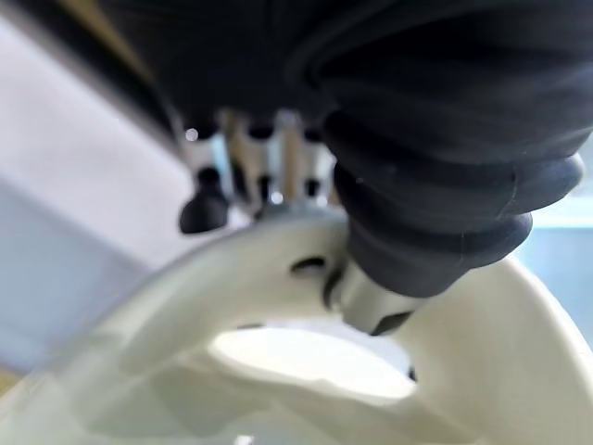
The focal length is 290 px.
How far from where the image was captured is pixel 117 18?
68 millimetres

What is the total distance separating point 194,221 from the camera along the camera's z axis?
0.468ft

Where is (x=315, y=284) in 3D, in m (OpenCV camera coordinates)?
(0.006, 0.022, 0.141)

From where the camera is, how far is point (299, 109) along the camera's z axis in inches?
3.38

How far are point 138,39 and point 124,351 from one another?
109mm

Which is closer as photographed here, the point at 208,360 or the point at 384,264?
the point at 384,264

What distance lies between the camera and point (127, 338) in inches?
4.52

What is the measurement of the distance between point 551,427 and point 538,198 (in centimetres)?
12.5

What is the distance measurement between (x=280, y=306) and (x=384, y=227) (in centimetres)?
7.8

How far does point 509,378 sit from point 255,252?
133 millimetres

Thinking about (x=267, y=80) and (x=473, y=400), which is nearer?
(x=267, y=80)

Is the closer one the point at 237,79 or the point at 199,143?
the point at 237,79

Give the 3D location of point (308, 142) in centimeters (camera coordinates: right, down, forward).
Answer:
(0.2, -4.7, 13.9)

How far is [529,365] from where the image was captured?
0.130 m

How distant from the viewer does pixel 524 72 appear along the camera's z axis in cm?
5.1

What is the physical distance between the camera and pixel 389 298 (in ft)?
0.371

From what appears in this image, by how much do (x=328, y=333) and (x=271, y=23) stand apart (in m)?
0.205

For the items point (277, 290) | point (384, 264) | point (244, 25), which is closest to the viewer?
point (244, 25)

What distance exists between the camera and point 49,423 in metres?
0.116

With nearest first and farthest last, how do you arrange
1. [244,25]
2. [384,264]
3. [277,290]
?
[244,25] → [384,264] → [277,290]

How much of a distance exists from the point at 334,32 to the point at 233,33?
0.95 inches

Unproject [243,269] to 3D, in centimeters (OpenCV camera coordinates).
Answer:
(-2.6, 1.3, 12.8)

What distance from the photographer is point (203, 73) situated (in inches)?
3.12
